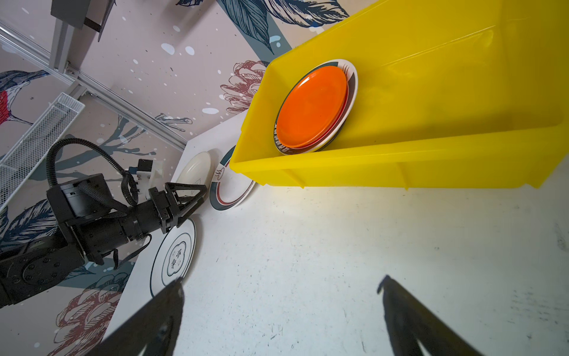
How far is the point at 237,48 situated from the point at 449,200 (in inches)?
20.34

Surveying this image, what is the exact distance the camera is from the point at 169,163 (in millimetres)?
846

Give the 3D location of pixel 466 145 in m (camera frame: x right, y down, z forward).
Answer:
(0.133, -0.020, 0.145)

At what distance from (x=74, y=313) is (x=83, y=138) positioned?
493mm

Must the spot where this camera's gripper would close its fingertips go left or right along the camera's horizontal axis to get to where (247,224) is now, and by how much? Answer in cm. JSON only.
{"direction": "left", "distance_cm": 7.1}

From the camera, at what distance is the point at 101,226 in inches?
13.18

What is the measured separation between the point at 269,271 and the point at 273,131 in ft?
0.79

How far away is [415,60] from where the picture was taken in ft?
1.03

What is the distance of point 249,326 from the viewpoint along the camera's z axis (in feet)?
0.99

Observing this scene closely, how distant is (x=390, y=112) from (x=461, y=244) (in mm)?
186

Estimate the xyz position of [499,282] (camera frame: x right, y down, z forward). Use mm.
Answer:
(186, 87, 172)

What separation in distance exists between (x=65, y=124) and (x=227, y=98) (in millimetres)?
455

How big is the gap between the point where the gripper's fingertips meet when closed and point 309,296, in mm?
201

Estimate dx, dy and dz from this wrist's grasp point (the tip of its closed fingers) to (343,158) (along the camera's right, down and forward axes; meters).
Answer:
(0.062, -0.066, 0.112)

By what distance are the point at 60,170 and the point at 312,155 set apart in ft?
2.60

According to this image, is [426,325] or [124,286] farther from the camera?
[124,286]

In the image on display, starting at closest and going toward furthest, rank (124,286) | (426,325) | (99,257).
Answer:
1. (426,325)
2. (99,257)
3. (124,286)

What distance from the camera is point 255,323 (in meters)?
0.30

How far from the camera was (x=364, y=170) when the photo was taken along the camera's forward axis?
0.22 meters

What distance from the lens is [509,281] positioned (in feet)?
0.56

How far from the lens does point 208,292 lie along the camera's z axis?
38.5 centimetres

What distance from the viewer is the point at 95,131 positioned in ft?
2.21

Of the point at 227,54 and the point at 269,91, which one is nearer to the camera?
the point at 269,91

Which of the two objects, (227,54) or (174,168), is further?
(174,168)

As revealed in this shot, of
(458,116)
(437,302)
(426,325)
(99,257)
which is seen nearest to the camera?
(426,325)

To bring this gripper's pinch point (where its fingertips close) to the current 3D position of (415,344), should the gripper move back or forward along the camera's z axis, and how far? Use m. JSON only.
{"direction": "back", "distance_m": 0.018}

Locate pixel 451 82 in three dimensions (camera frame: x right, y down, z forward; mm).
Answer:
(224, -116, 267)
